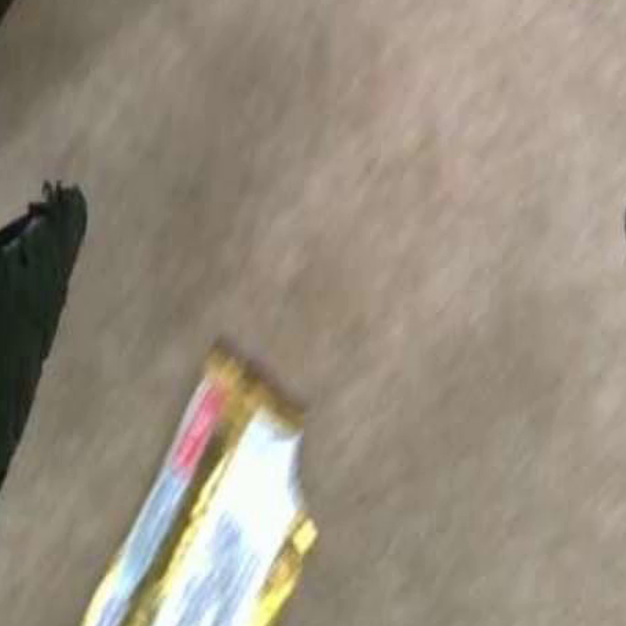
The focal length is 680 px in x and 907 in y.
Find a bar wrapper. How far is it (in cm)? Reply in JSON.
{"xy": [205, 568], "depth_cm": 27.9}
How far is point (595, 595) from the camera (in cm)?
31.2
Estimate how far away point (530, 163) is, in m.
0.39
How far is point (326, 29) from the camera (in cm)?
40.9
